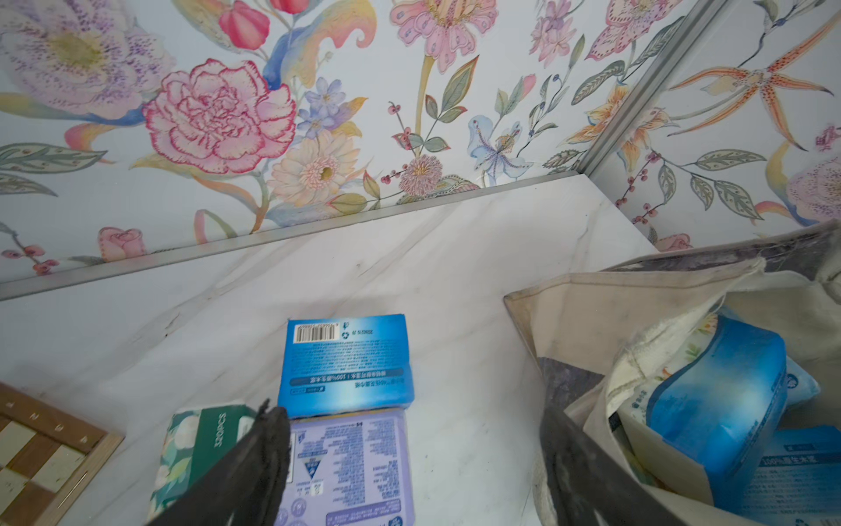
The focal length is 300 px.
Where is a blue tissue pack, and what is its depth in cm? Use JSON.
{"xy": [346, 357], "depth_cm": 30.7}
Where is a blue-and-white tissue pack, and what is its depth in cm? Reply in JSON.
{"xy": [702, 415], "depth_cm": 23.3}
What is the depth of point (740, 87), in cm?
50.0
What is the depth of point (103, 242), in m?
0.381
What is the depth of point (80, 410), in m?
0.296
